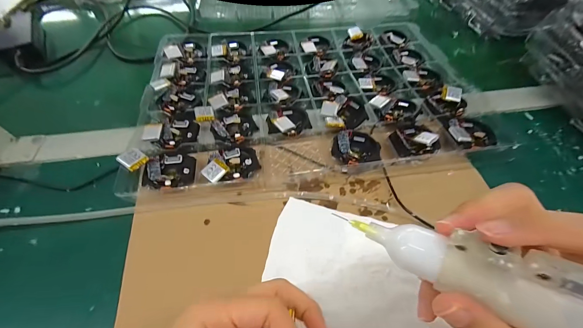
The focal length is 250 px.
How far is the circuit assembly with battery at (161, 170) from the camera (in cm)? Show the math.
Endpoints: (116, 160), (196, 165)
Actual size ≈ 8.3 cm
Size in pixels = √((196 - 116)² + (165 - 160)²) = 80 px
Distance = focal length · actual size / size in pixels = 250 · 8.3 / 80 = 25.9 cm
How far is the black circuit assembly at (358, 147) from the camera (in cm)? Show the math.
Endpoints: (331, 147), (380, 147)
Actual size ≈ 5.7 cm
Size in pixels = 380 - 331 = 49 px
Distance = focal length · actual size / size in pixels = 250 · 5.7 / 49 = 29.1 cm
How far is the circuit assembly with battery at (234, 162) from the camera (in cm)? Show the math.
Endpoints: (200, 172), (260, 163)
Actual size ≈ 6.6 cm
Size in pixels = √((260 - 200)² + (172 - 163)²) = 61 px
Distance = focal length · actual size / size in pixels = 250 · 6.6 / 61 = 27.0 cm
